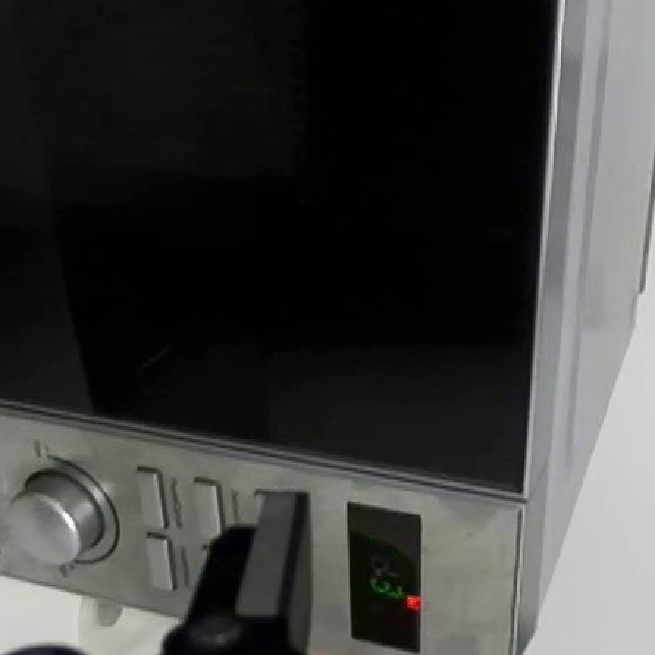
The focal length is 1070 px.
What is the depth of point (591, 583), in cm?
83.3
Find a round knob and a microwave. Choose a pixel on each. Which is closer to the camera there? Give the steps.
Round knob: at (52, 516), depth ~ 35.3 cm
Microwave: at (235, 115), depth ~ 27.9 cm
Comparison: 27.9 < 35.3
Closer: microwave
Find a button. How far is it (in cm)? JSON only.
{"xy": [150, 486], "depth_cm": 34.1}
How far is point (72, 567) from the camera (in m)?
0.371
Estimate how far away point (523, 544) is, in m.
0.303
